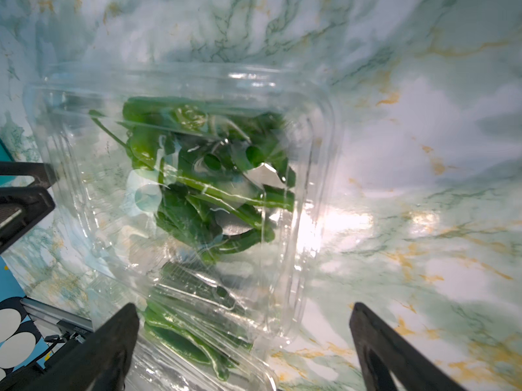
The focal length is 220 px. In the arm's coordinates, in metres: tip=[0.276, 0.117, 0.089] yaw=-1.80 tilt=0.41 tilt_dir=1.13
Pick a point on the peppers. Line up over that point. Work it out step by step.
Peppers: at (201, 176)
Where the gripper would land: (279, 228)
Offset right in the image ≈ -0.053 m
Offset up in the image ≈ 0.036 m
Image right, in the arm's axes = (cos(yaw), sin(yaw)) = (cos(-1.80), sin(-1.80)) = (-0.227, -0.974)
Image up, in the arm's axes = (-sin(yaw), cos(yaw)) = (0.974, -0.227)
Move = offset right * image right + offset up * image up = -0.053 * (-0.227, -0.974) + 0.036 * (0.974, -0.227) = (0.047, 0.043) m
Goal = tip + move = (0.276, 0.117) + (0.047, 0.043) = (0.323, 0.160) m
Distance to move = sqrt(0.047^2 + 0.043^2) = 0.064 m
Lined up already (within 0.02 m)? 0.064 >= 0.02, so no
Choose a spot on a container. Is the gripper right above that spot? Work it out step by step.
Container: at (184, 203)
Where the gripper would land: (279, 228)
Offset right in the image ≈ -0.071 m
Offset up in the image ≈ 0.012 m
Image right, in the arm's axes = (cos(yaw), sin(yaw)) = (cos(-1.80), sin(-1.80)) = (-0.227, -0.974)
Image up, in the arm's axes = (-sin(yaw), cos(yaw)) = (0.974, -0.227)
Move = offset right * image right + offset up * image up = -0.071 * (-0.227, -0.974) + 0.012 * (0.974, -0.227) = (0.028, 0.066) m
Goal = tip + move = (0.276, 0.117) + (0.028, 0.066) = (0.304, 0.183) m
Distance to move = sqrt(0.028^2 + 0.066^2) = 0.072 m
Lined up (within 0.02 m)? 0.072 >= 0.02, so no
